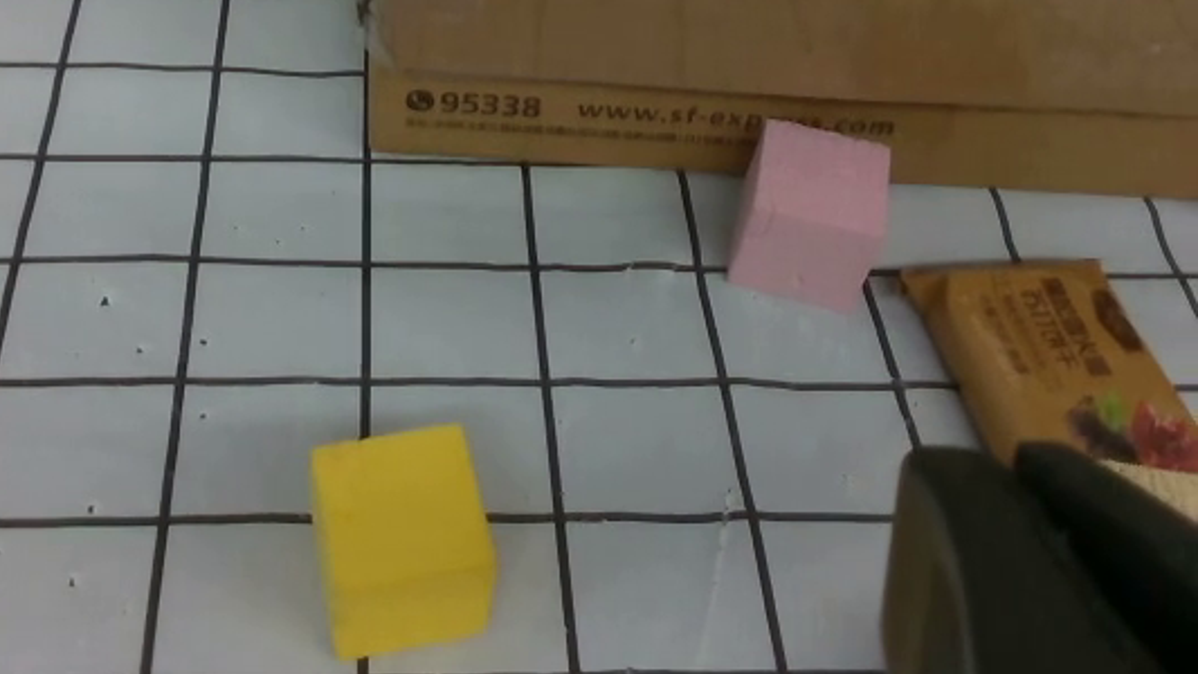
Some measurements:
From this photo, how wide is the yellow cube at [405, 542]? -> Approx. 3.8 cm.
Do you know how wide the pink cube at [817, 189] is? -> Approx. 3.9 cm.
What's nearer the camera in this picture, the yellow cube at [405, 542] or the pink cube at [817, 189]? -> The yellow cube.
